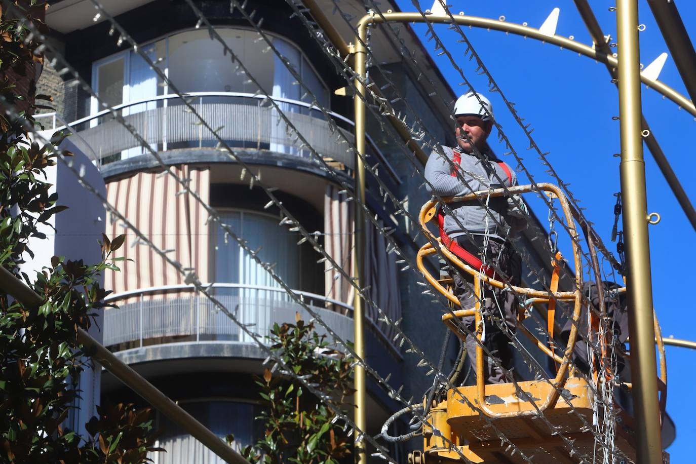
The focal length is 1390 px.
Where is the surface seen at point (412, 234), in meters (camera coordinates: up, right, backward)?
(-0.05, 1.08, -23.31)

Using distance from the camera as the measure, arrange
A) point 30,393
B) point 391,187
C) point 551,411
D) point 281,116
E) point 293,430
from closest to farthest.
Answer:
point 281,116, point 30,393, point 551,411, point 293,430, point 391,187

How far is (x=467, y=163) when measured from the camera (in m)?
8.97

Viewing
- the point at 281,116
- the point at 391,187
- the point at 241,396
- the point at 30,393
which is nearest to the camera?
the point at 281,116

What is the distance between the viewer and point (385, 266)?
21.8 metres

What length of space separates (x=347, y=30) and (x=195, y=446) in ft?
21.2

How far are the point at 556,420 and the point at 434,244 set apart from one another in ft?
5.68

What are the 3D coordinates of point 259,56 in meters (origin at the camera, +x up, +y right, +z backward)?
(2.75, -1.39, -21.69)

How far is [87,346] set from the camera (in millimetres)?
6297

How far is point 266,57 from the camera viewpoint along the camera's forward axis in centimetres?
2177

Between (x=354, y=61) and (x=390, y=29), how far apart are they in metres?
3.95

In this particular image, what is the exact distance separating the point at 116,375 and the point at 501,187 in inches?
124

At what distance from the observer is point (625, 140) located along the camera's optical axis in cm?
639

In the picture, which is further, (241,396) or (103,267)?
(241,396)

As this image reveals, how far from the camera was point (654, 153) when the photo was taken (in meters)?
9.18

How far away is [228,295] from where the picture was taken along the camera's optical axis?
65.7 ft

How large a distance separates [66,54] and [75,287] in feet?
47.2

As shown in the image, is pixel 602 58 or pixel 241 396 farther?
pixel 241 396

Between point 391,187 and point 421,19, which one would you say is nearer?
point 421,19

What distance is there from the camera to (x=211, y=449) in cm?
614

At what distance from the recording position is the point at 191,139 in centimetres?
2080

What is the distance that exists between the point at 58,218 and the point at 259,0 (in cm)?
1259

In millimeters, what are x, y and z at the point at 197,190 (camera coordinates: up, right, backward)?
(610, -2193, -20234)
